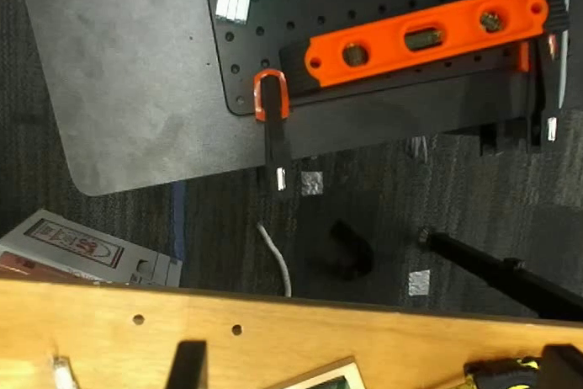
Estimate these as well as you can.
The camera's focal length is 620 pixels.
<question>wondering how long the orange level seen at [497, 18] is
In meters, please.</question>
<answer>0.199</answer>
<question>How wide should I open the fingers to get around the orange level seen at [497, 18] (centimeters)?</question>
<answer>4.0</answer>
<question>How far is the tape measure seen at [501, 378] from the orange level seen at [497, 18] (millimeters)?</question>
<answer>291</answer>
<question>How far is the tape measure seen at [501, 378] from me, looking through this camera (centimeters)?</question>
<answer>49.5</answer>
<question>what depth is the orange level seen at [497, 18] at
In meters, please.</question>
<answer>0.501</answer>
